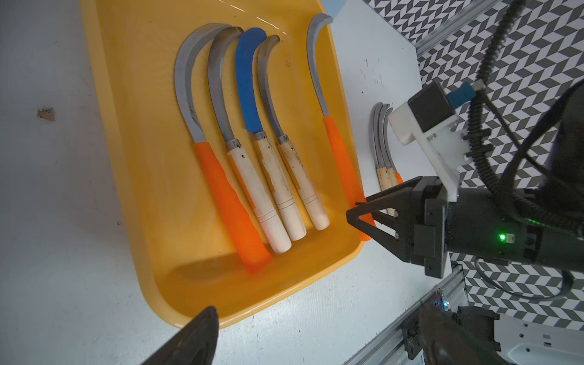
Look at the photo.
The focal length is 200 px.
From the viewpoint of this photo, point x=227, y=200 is 23.0cm away.
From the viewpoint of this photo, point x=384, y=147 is 46.7cm away.
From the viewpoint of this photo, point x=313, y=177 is 31.6cm away.
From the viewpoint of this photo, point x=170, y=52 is 22.2cm away.
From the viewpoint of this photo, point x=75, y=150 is 17.0cm away.
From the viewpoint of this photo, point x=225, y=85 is 25.6cm away.
